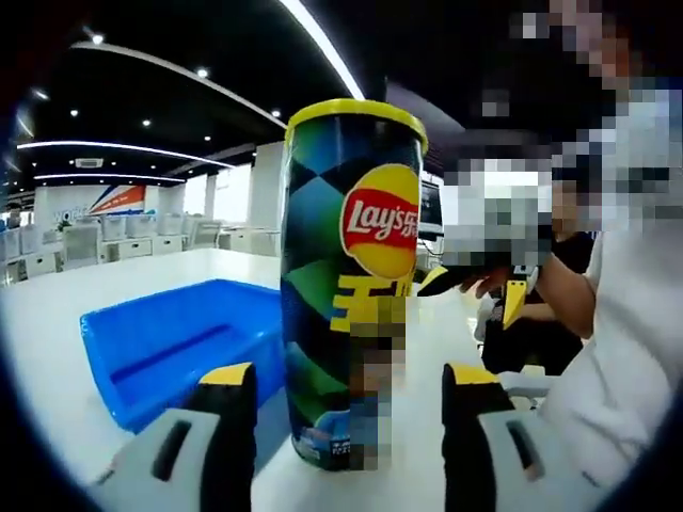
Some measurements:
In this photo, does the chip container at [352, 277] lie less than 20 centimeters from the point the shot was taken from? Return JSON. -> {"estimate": true}
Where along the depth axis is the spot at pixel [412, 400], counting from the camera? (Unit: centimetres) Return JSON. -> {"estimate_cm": 18.6}
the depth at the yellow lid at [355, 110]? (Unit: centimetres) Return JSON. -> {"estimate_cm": 7.1}
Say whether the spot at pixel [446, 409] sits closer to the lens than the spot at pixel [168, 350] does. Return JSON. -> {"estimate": true}
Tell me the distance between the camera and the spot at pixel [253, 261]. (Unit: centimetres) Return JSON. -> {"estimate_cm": 82.1}
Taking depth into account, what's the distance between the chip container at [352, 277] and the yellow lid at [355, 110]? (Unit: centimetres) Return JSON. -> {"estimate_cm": 6.4}
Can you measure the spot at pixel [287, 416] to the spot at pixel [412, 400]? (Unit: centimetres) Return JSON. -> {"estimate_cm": 11.9}
